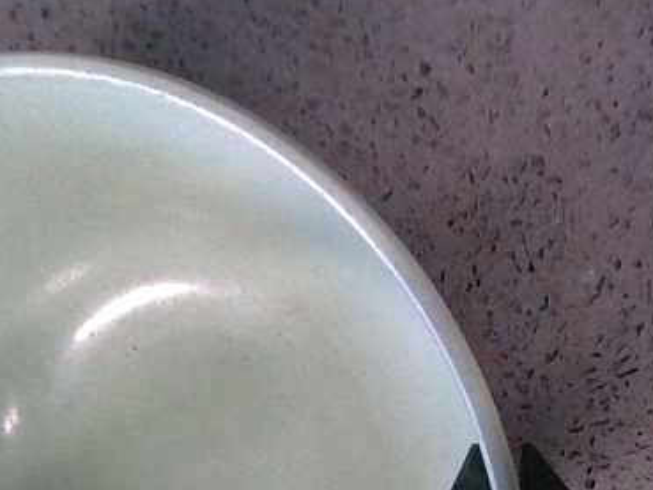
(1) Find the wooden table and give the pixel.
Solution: There isn't a wooden table in this view.
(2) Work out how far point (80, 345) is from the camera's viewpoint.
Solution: Its depth is about 146 millimeters.
